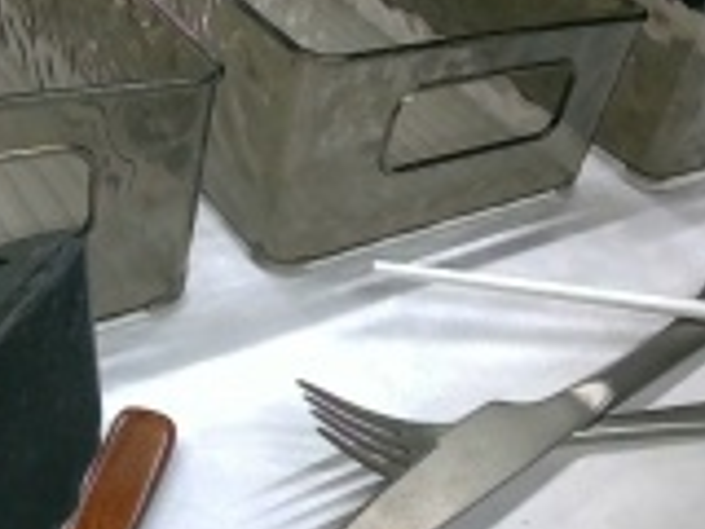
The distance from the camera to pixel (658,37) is 369 mm.
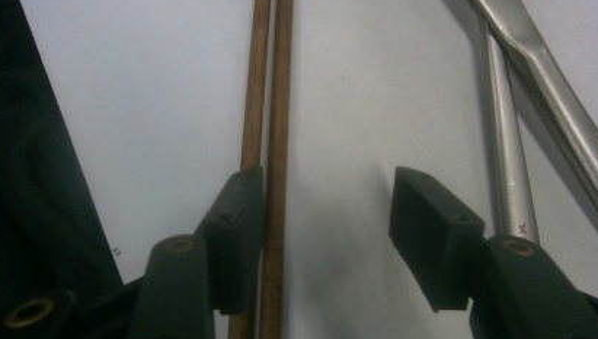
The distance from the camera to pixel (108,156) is 118 mm.
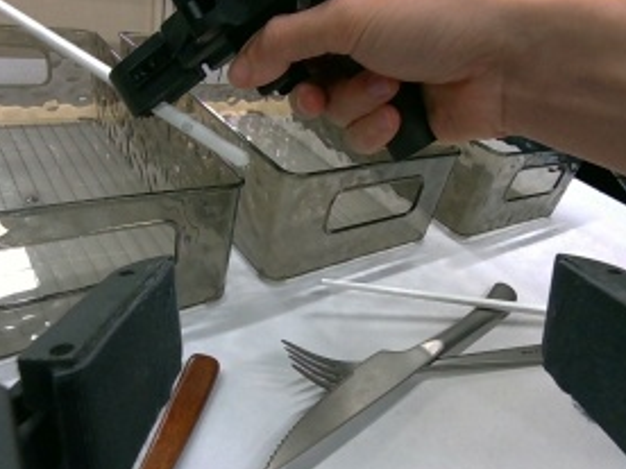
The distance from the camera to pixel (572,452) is 242 mm.
